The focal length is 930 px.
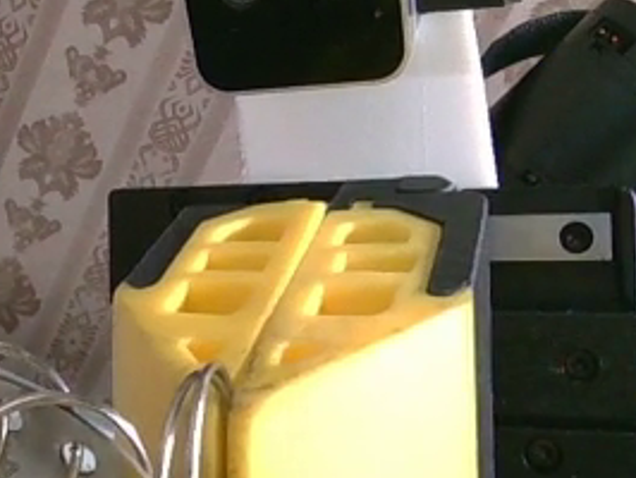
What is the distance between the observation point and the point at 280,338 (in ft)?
0.38

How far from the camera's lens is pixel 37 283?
0.74 metres

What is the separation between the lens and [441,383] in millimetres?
117

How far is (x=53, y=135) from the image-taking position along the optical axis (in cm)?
68.8

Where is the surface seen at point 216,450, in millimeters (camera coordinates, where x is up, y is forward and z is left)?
(-23, 102, 11)

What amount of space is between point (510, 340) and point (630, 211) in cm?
3.2

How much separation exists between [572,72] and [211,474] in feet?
0.57

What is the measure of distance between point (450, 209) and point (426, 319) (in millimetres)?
38

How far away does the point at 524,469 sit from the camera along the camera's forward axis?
171 mm

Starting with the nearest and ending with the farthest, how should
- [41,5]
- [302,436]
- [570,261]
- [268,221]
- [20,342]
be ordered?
1. [302,436]
2. [268,221]
3. [570,261]
4. [41,5]
5. [20,342]

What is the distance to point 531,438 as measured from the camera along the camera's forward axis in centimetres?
17.1

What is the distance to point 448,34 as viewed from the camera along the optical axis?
179 millimetres

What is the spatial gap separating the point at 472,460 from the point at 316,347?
0.03 metres

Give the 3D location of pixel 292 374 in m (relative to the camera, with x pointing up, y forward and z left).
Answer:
(-0.015, 0.106, 0.003)

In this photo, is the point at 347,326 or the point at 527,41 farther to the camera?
the point at 527,41

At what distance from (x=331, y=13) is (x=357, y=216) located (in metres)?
0.04

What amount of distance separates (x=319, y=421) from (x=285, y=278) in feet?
0.10

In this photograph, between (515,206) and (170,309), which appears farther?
(515,206)

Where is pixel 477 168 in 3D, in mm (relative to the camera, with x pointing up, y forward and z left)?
(14, 189, -31)

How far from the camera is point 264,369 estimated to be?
108 millimetres

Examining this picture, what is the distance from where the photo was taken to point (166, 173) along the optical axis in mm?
701

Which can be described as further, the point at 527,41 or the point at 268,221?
the point at 527,41

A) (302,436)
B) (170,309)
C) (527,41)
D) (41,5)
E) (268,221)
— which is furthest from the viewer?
(41,5)
